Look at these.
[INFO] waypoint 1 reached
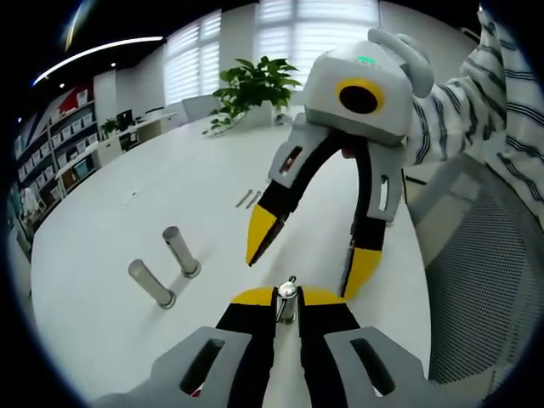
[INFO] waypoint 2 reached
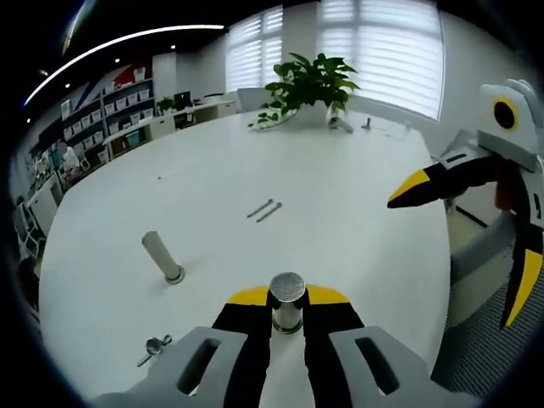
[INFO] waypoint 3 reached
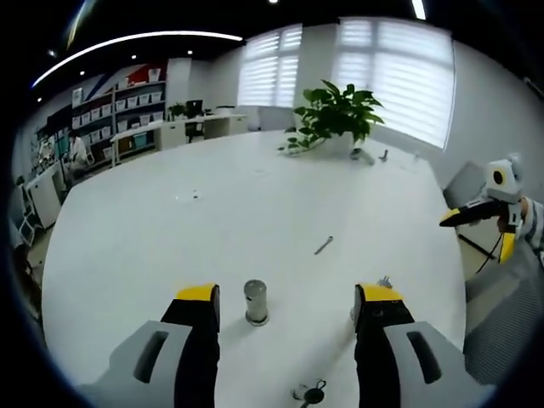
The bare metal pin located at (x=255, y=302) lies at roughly 14.0 centimetres from the camera.
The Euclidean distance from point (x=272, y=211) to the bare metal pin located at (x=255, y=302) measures 23.1 centimetres.
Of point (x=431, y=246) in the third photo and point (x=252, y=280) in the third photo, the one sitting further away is point (x=431, y=246) in the third photo.
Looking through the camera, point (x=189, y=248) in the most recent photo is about 24.9 centimetres away.
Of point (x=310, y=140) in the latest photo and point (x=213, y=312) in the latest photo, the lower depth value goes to point (x=213, y=312) in the latest photo.
